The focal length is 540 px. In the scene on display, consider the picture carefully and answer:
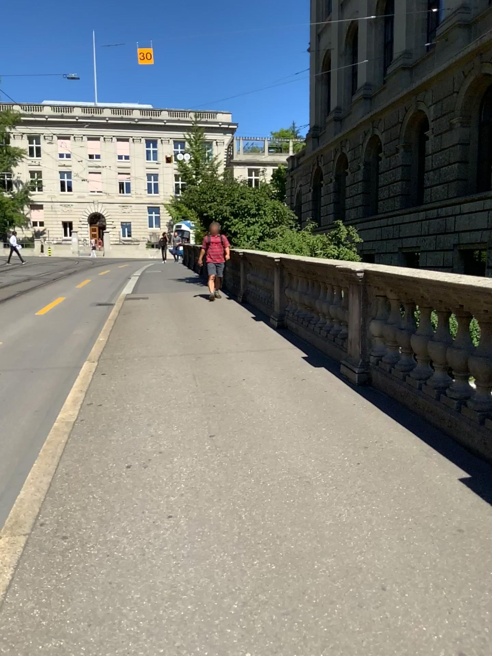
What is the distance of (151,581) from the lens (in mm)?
2262

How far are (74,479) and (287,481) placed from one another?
1.26m

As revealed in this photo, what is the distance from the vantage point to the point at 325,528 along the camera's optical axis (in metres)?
2.63

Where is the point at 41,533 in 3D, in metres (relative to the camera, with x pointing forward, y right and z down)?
(2.66, -1.01, 1.01)

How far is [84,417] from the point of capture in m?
4.27

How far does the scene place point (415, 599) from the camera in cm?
210

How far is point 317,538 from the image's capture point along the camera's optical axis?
100 inches

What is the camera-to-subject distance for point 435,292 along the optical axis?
3777 mm

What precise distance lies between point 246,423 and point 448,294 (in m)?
1.72

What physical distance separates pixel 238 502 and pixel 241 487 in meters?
0.18

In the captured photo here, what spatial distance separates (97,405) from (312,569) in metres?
2.75

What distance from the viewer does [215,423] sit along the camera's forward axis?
162 inches

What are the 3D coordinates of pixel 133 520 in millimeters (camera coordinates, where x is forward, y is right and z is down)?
(2746, -574, 979)

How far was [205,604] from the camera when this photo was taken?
2.12m

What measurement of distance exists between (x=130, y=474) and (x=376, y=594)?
1674 mm

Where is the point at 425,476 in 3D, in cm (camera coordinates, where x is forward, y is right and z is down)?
(311, 102, 86)

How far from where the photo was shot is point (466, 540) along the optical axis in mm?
2451

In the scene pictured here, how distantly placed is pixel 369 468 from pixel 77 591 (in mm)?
1779
